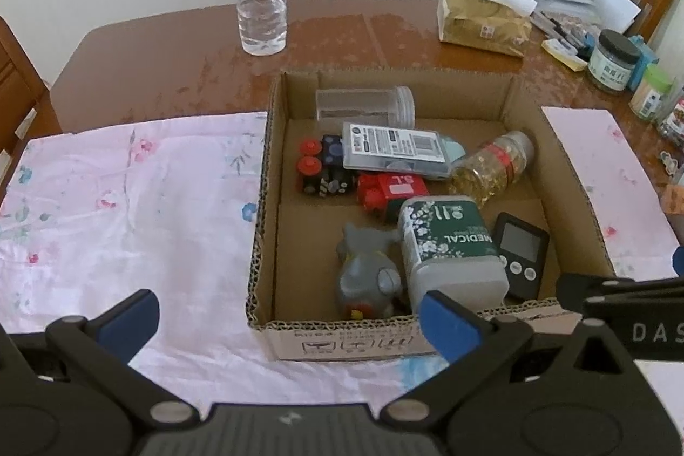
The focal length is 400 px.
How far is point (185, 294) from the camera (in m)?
0.31
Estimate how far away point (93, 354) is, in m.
0.07
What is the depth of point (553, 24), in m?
0.54
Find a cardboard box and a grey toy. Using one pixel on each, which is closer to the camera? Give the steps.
Cardboard box: pixel (292, 309), depth ~ 28.6 cm
Grey toy: pixel (367, 285), depth ~ 23.0 cm
Depths: 23.0 < 28.6
Answer: grey toy
